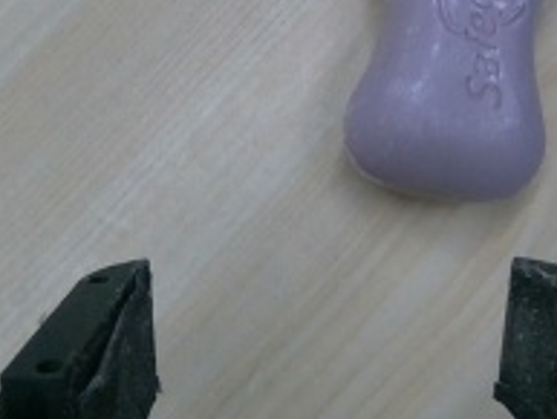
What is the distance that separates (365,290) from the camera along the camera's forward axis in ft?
0.56

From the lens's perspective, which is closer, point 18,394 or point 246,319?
point 18,394

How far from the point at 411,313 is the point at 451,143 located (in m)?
0.05

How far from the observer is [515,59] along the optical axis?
155 mm

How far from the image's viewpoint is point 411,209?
0.18 meters

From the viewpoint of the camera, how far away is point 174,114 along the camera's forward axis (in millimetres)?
183

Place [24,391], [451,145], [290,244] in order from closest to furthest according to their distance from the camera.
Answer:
[24,391] → [451,145] → [290,244]

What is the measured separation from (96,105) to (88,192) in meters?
0.03

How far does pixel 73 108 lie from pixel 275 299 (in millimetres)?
80

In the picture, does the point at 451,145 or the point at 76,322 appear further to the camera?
the point at 451,145

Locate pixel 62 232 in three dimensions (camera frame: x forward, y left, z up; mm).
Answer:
(173, 60, -7)

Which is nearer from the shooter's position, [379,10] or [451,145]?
[451,145]

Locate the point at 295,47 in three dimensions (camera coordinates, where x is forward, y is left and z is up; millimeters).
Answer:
(188, -5, 47)

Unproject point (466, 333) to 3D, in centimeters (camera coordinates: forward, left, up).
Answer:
(16.8, -5.1, -3.4)

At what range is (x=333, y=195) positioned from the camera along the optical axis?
177 mm

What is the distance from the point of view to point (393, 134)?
15.3cm

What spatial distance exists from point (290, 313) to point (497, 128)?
71 mm

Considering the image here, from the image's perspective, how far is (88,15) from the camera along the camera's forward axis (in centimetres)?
19.0

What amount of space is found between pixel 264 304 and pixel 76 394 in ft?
0.34

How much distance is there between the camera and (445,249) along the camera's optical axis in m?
0.17

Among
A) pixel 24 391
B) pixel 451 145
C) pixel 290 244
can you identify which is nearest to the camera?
pixel 24 391

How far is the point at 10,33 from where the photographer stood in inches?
7.39
